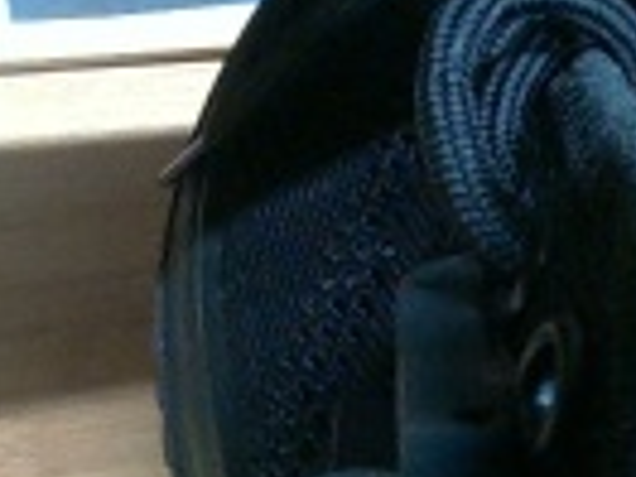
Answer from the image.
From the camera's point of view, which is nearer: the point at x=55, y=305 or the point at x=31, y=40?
the point at x=55, y=305
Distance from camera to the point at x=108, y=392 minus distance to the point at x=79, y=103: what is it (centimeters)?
about -7.1 centimetres
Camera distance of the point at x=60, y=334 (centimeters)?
about 25.7 centimetres
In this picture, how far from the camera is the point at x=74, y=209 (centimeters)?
about 28.7 centimetres
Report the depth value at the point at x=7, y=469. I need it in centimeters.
about 22.9 centimetres
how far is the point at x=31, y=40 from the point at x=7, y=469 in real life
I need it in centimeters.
about 15.0 centimetres
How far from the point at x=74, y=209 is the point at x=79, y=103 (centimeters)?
about 4.4 centimetres
